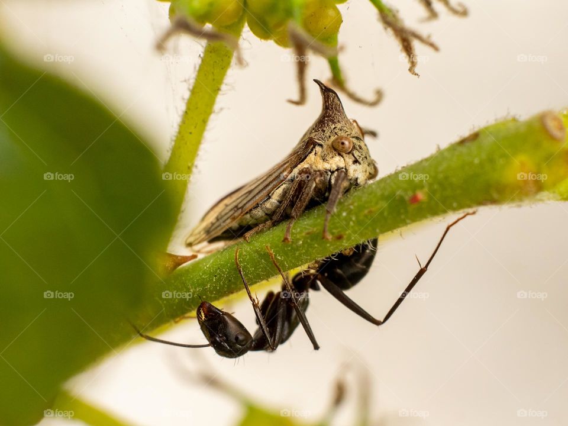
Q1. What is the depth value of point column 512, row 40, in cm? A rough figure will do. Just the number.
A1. 4

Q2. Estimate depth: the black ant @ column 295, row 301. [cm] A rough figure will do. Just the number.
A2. 4

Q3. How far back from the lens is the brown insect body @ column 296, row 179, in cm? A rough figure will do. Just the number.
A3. 3

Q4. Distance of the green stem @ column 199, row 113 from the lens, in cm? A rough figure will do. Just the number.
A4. 3

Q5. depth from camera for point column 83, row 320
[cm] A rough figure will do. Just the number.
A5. 3

